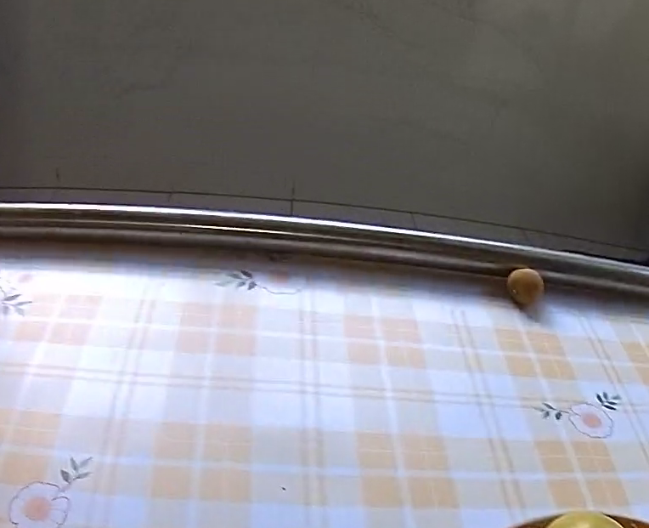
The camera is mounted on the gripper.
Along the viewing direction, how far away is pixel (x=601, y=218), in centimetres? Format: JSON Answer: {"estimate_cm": 160.1}
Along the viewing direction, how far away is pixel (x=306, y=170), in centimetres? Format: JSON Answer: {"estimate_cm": 153.2}
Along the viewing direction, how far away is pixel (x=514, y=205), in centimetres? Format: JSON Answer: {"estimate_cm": 159.1}
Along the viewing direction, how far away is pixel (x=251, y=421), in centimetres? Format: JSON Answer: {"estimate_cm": 33.4}
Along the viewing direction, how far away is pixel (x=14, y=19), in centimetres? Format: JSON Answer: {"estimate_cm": 127.7}
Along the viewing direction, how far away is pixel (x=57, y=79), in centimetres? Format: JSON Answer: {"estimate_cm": 136.5}
